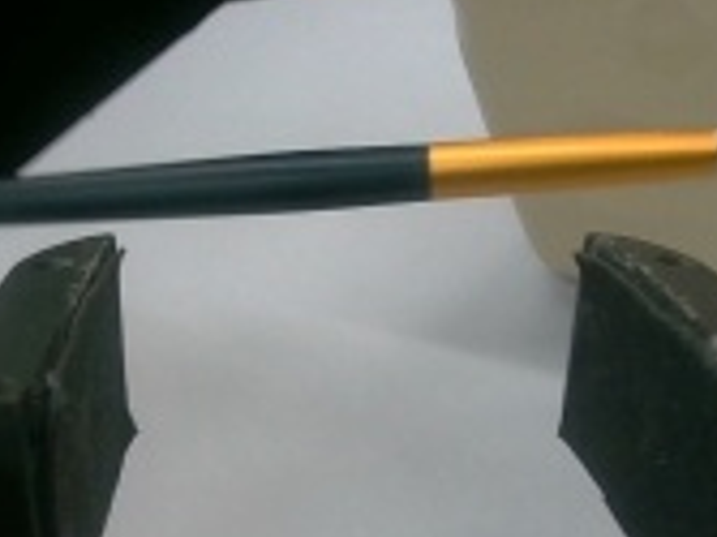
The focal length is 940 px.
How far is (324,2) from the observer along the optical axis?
52.3 cm

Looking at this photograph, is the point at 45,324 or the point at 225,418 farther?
the point at 225,418

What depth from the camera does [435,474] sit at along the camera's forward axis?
0.224 meters

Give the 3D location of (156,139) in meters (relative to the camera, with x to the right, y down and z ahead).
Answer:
(-0.099, -0.063, 0.455)

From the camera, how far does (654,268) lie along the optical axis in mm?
99

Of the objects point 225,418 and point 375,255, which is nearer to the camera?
point 225,418

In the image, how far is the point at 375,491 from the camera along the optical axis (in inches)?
8.91

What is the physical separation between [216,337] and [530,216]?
11.4cm

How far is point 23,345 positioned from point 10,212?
0.181 ft

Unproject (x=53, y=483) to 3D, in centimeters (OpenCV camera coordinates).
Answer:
(-2.6, 1.8, 7.6)

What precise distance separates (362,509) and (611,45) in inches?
4.63

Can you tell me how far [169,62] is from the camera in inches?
21.27

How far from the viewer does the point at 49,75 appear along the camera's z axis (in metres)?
0.936

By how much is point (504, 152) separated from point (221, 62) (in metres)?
0.405

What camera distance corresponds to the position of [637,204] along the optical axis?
0.722 ft

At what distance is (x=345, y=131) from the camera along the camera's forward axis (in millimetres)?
388

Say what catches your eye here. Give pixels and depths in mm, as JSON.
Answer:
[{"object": "brush", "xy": [384, 165], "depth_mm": 126}]

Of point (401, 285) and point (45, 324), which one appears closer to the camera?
point (45, 324)
